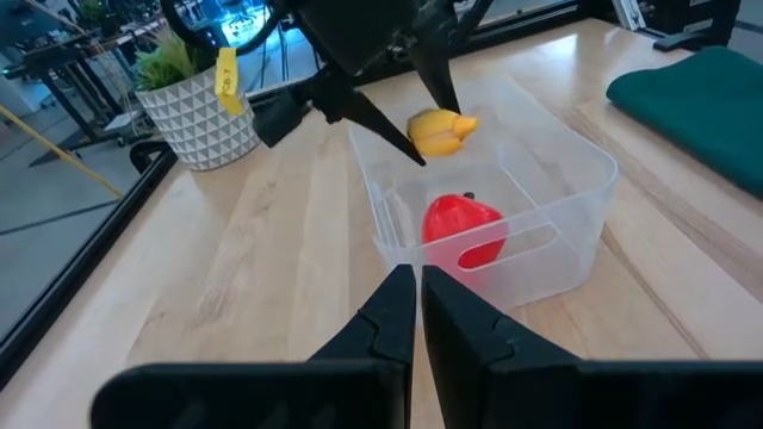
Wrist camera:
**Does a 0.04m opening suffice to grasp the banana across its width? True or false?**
True.

